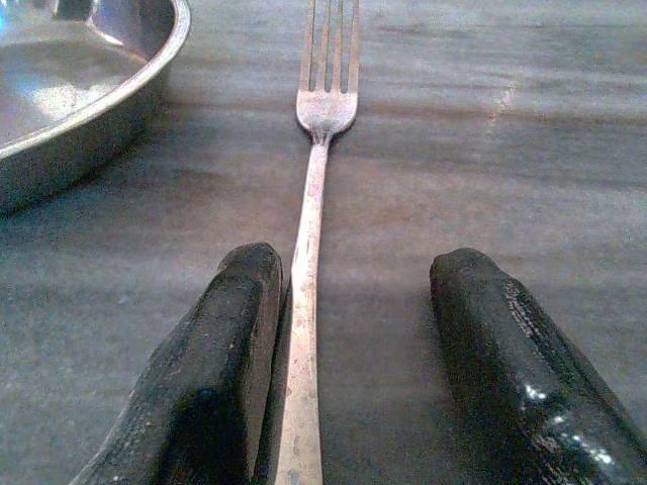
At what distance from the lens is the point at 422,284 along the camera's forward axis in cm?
10.2

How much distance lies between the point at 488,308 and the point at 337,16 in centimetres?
17.5

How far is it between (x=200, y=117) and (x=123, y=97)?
0.04 metres

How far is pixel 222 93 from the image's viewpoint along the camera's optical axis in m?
0.15

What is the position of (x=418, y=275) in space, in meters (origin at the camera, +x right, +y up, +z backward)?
(0.024, -0.009, -0.104)

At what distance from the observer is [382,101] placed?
152 mm

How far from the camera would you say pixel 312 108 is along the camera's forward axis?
5.72 inches

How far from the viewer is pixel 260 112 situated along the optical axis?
0.479 ft

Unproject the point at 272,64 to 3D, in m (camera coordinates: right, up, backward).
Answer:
(-0.021, 0.072, -0.167)

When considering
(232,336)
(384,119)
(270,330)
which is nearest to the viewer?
(232,336)

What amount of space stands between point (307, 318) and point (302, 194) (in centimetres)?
4.2

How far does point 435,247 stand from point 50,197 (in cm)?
11.0

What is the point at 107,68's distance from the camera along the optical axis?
0.506ft

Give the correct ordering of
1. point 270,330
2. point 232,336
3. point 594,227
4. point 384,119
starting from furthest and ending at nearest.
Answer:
point 384,119, point 594,227, point 270,330, point 232,336

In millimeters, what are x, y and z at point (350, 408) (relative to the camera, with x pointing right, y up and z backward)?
(5, -34, -82)

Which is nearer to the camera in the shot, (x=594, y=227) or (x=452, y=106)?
(x=594, y=227)

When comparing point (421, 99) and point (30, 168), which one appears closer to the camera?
point (30, 168)

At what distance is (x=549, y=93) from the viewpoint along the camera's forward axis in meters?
0.16

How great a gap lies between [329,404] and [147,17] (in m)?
0.15

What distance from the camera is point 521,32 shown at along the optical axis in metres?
0.20

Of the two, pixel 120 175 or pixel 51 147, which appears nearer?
pixel 51 147

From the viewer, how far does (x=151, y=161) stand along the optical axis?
0.422ft

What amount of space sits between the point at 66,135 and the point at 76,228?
26 mm
